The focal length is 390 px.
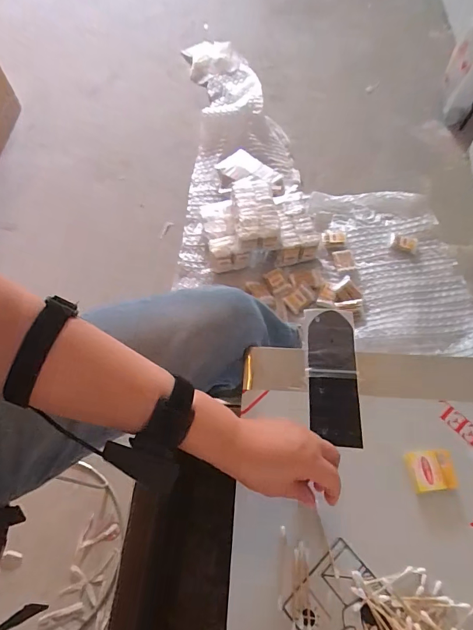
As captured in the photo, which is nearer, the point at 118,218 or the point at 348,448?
the point at 348,448

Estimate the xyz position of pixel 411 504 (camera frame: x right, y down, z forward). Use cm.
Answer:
(19.1, 20.7, 42.1)

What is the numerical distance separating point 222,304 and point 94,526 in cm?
65.0

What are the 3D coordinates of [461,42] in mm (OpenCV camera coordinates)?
(826, -1004, 1422)

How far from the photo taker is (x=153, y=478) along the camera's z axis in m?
0.346

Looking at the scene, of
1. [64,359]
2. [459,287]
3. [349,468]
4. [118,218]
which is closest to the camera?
[64,359]

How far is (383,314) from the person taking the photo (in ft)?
3.368

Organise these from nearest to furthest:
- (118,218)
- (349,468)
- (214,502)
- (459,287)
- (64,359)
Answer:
1. (64,359)
2. (349,468)
3. (214,502)
4. (459,287)
5. (118,218)

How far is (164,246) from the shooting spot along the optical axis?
1.218 m

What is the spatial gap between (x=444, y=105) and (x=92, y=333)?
1.512 meters

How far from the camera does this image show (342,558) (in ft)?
1.313

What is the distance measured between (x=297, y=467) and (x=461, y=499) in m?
0.201

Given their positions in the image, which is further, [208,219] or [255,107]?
[255,107]

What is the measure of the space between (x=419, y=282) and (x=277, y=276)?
0.390 m

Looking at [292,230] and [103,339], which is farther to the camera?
[292,230]

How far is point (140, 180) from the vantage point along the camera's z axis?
1434 millimetres

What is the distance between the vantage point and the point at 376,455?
1.461 feet

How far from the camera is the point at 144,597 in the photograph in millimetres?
721

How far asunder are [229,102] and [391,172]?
0.653m

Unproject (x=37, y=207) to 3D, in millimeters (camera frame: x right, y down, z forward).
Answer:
(-621, -335, 1206)

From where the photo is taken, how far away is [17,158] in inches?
50.54

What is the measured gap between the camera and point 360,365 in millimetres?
497

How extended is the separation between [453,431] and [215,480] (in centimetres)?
45.0
